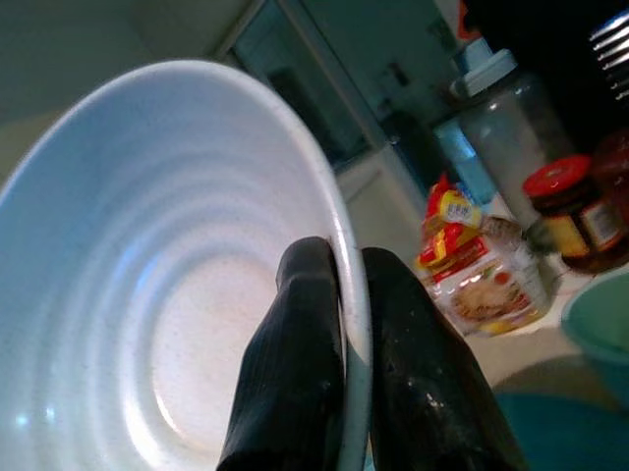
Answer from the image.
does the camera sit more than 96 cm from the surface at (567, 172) nope
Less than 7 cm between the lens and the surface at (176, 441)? nope
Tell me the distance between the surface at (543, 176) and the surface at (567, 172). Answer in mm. 31 mm
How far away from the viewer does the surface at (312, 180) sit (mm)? 80 mm
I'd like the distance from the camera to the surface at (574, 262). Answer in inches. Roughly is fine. 16 in
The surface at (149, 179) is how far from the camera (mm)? 143 mm
